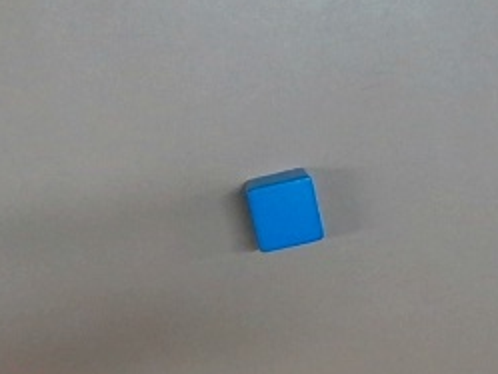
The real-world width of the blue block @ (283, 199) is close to 5 cm.
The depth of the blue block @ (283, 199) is 57 cm.
